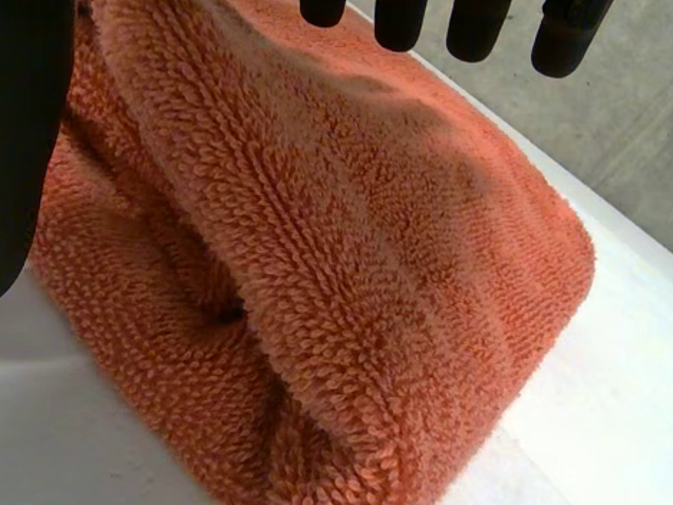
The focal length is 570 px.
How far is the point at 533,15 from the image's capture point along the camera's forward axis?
696 millimetres

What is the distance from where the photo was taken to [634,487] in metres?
0.197

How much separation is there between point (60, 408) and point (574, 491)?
153 mm

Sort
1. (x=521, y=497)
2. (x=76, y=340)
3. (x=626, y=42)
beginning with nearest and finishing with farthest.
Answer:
(x=76, y=340) < (x=521, y=497) < (x=626, y=42)

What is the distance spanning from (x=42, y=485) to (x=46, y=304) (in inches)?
1.84

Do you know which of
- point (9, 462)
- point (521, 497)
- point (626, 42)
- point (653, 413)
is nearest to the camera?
point (9, 462)

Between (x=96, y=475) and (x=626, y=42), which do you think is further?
(x=626, y=42)

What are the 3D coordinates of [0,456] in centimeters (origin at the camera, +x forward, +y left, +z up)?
(10.7, 6.7, -4.1)

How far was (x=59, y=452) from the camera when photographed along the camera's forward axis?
114mm

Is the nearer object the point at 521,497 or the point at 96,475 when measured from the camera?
the point at 96,475

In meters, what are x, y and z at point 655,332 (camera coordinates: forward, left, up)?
(0.328, -0.177, -0.044)

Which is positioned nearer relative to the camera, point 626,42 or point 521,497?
point 521,497

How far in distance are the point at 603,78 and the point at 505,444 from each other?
0.593 meters

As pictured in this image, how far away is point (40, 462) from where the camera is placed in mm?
111

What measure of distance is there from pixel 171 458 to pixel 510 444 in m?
0.108

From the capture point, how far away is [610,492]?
0.189 meters

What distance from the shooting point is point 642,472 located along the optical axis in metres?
0.205

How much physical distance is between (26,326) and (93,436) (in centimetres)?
3.2

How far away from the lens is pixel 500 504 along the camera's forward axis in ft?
0.532

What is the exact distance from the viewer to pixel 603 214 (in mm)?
574

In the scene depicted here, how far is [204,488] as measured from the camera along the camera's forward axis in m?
0.123

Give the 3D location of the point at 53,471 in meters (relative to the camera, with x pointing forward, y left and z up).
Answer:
(0.111, 0.057, -0.045)

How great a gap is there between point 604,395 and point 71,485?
0.661 feet
